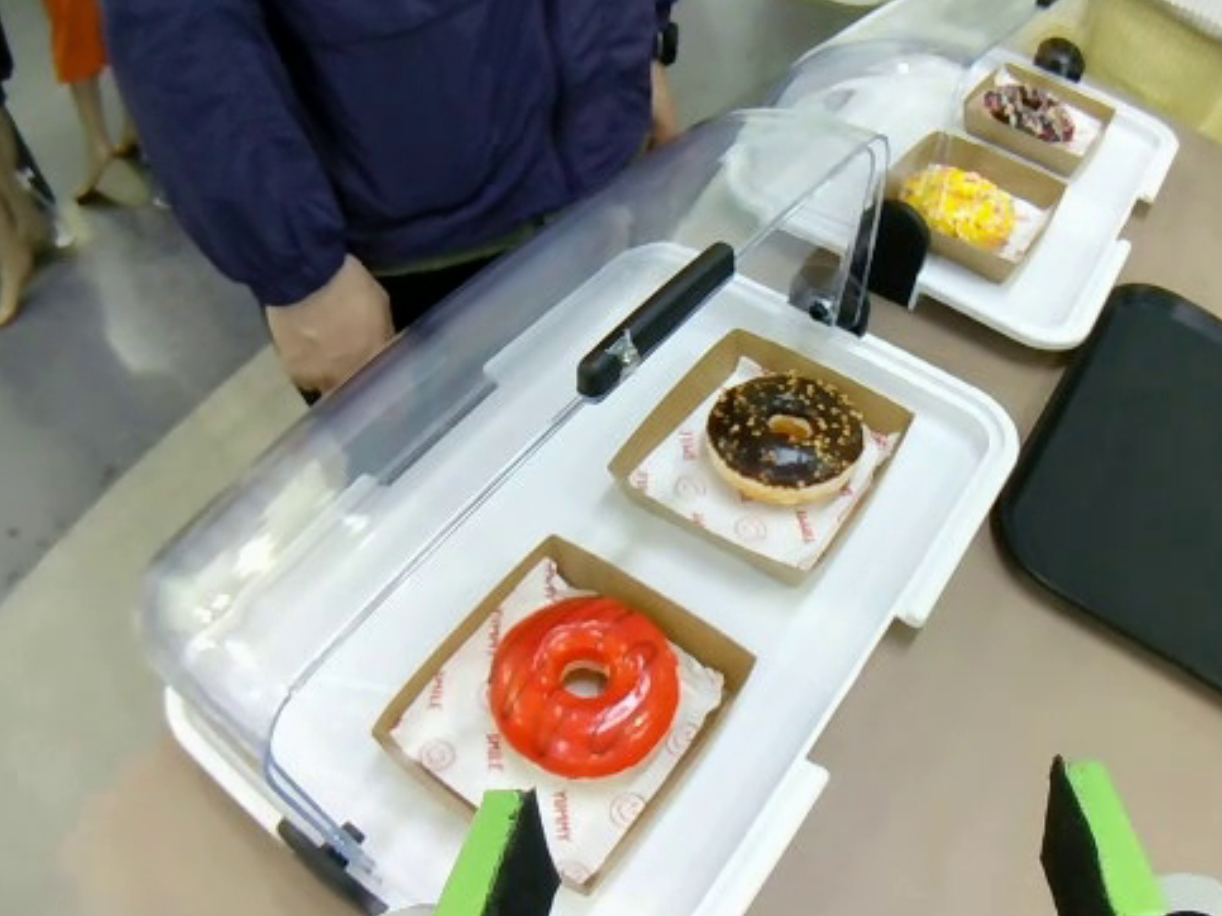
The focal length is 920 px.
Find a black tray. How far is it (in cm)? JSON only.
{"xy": [1190, 489], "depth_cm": 58.5}
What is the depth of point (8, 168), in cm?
165.3
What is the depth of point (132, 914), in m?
0.364
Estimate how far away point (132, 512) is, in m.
1.493
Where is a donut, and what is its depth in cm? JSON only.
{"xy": [570, 735], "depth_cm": 40.5}
